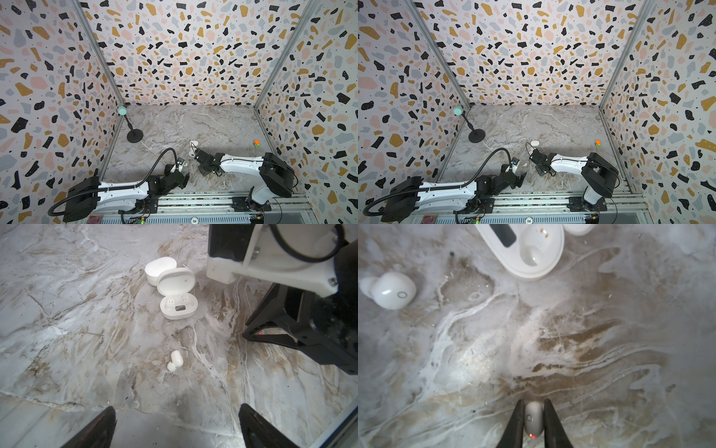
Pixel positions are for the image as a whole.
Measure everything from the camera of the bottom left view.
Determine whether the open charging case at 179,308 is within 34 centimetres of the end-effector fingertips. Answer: Yes.
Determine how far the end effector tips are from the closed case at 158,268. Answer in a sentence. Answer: Distance from the claw tips to the closed case at 158,268 is estimated at 0.215 metres.
